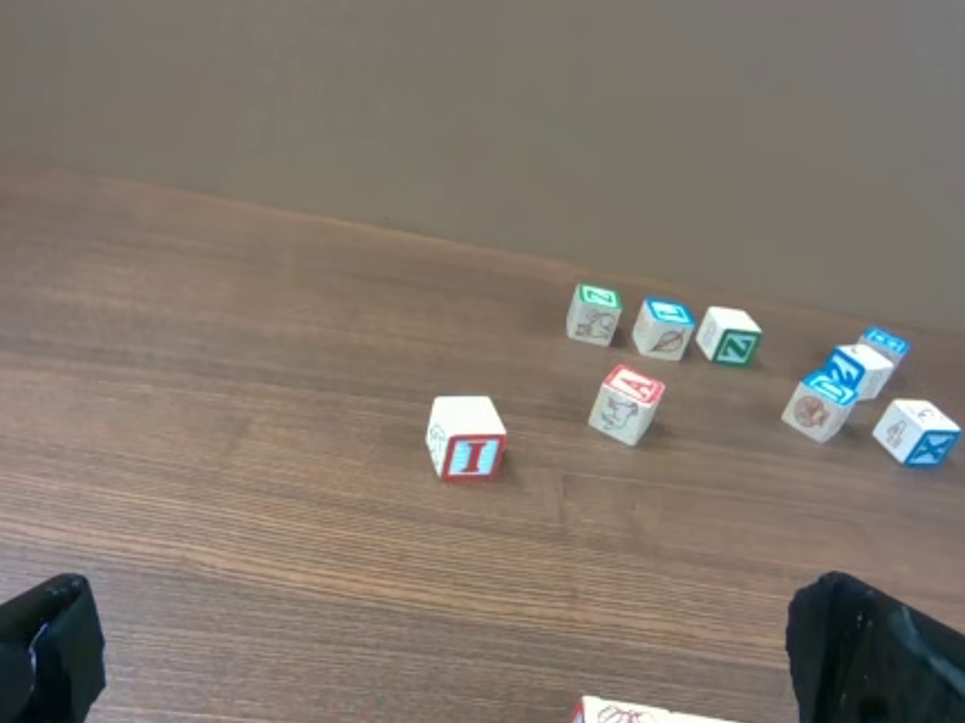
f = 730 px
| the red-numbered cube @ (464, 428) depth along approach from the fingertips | 23 centimetres |
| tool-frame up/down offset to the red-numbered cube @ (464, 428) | down 11 centimetres |
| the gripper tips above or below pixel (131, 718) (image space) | above |
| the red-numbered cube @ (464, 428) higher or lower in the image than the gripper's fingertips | higher |
